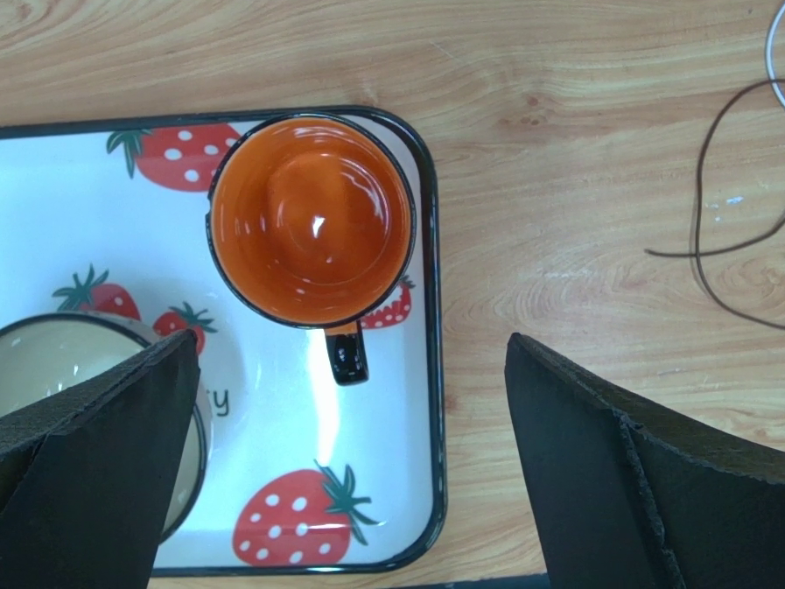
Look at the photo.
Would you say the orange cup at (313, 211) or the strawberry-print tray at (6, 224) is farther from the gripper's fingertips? strawberry-print tray
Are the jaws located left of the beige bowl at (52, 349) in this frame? No.
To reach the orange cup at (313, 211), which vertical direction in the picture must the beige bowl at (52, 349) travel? up
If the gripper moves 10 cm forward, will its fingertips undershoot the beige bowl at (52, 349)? No.
